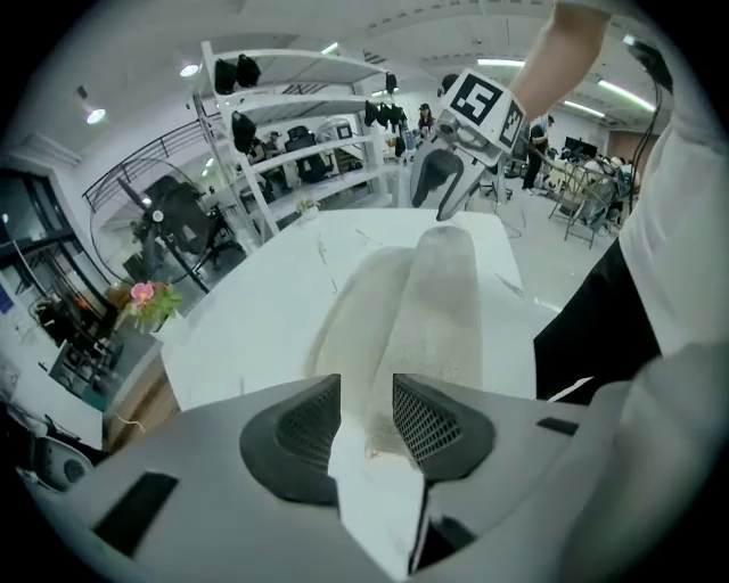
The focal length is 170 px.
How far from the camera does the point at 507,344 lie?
0.17m

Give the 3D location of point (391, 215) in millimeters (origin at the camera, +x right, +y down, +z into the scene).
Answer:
(76, -226, 487)

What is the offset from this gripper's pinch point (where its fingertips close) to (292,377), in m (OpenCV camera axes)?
(-0.104, 0.060, 0.091)

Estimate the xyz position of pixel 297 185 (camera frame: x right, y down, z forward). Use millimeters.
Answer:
(-1088, -1708, 2405)

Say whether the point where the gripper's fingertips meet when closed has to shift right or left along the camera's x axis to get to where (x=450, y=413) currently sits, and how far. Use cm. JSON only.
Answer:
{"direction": "right", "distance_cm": 2.4}

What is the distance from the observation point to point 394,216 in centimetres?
47.9

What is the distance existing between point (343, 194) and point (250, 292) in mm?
2625

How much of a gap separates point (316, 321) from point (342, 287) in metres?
0.08

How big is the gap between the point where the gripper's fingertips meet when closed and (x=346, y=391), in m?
0.10

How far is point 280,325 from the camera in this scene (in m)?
0.27

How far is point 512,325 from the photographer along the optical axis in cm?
19.0

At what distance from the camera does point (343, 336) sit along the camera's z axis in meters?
0.23

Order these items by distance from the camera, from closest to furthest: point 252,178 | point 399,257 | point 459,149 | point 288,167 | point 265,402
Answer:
point 265,402
point 459,149
point 399,257
point 252,178
point 288,167

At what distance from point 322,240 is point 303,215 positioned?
8.53 inches

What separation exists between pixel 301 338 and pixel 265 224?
1.38m

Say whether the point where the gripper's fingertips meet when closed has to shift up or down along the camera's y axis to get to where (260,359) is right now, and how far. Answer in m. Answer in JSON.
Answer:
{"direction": "down", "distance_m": 0.050}

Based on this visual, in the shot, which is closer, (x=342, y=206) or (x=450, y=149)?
(x=450, y=149)

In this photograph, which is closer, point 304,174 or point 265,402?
point 265,402

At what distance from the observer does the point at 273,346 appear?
240 mm

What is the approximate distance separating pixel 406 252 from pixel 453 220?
0.19m

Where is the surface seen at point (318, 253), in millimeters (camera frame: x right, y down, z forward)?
(-117, -93, 411)

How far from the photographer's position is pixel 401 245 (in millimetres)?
367

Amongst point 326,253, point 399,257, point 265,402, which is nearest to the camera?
point 265,402

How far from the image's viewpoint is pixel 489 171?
0.17 m

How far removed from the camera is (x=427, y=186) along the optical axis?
0.788 feet

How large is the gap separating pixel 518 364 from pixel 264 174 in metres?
3.07

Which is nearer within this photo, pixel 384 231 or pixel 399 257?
pixel 399 257
